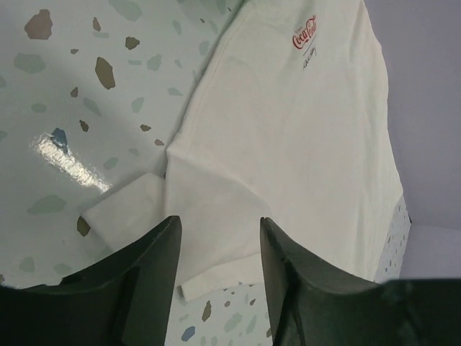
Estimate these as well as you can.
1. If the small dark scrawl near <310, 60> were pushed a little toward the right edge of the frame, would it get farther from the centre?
yes
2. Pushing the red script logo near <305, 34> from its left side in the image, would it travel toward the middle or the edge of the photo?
the edge
